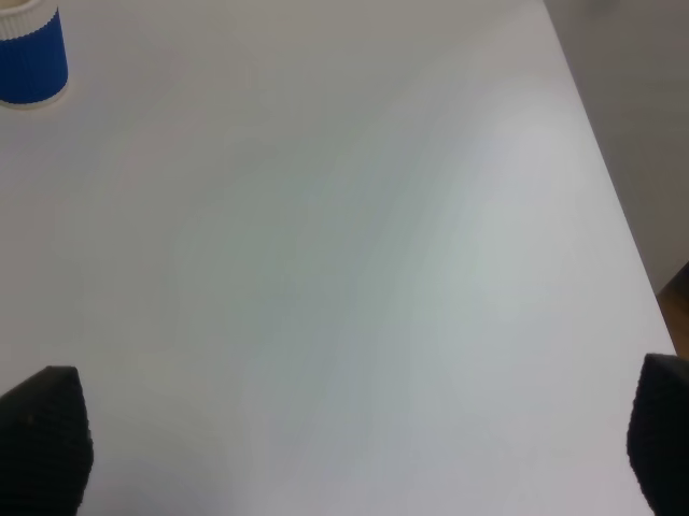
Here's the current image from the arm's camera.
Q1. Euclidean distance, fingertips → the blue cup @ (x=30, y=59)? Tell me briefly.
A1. Approximately 352 mm.

